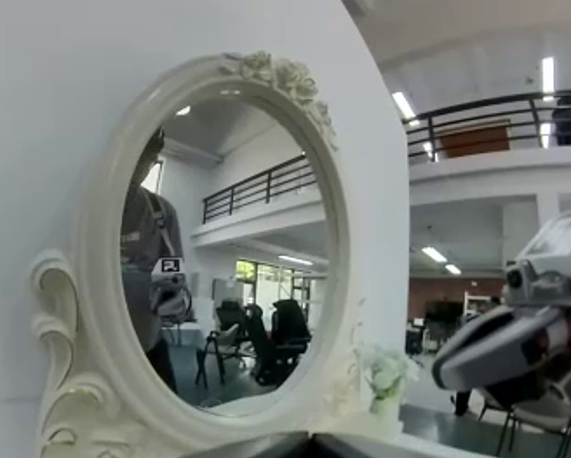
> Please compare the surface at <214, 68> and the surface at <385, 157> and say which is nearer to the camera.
surface at <214, 68>
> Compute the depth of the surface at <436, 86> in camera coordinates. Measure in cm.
470.1
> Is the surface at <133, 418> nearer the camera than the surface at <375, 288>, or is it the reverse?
surface at <133, 418>
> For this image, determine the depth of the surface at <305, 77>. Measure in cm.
53.1
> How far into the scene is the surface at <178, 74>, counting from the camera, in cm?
35.7
